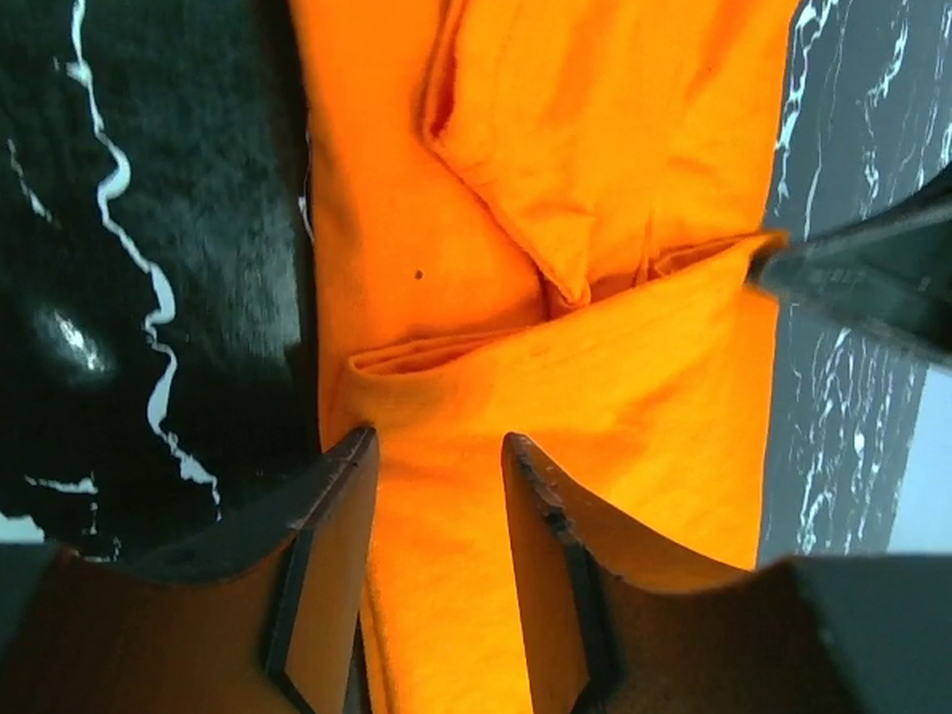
> Give the distance from the end effector fingertips to the orange cloth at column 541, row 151. Report lengths in inches. Just the number.
3.2
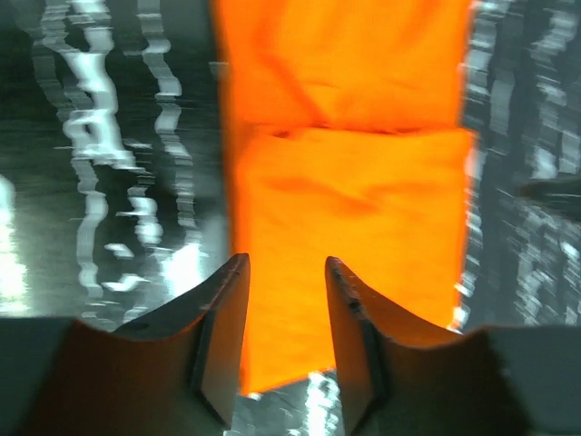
> Give the distance from the end effector fingertips to the orange cloth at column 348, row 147. Report lengths in inches. Just the number.
5.1
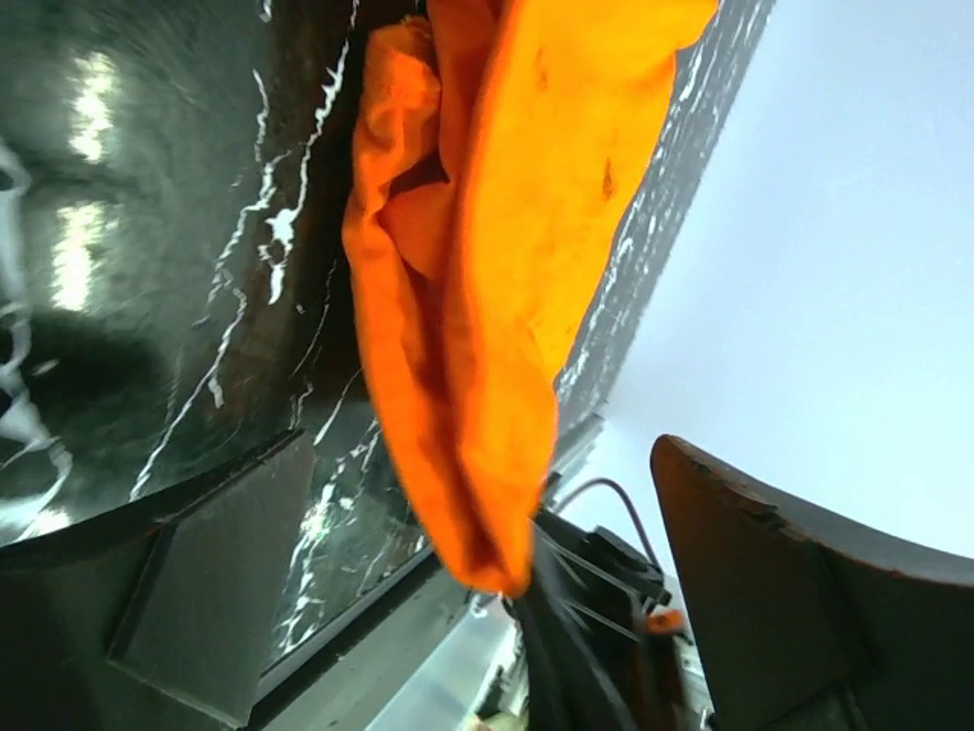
> Give the distance from the end effector fingertips to the orange cloth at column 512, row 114. Report lengths in inches. Just the number.
3.5
